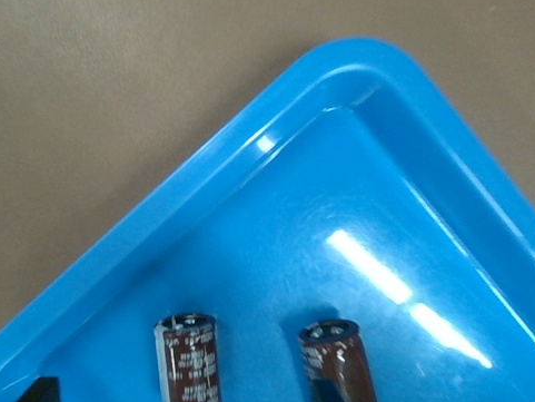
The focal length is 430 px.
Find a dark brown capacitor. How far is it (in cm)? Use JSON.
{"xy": [185, 337], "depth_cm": 19.7}
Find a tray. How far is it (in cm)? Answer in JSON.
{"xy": [346, 198], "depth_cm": 21.5}
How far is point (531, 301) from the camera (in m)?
0.21
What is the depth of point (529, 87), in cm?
20.9
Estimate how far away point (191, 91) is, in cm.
21.2
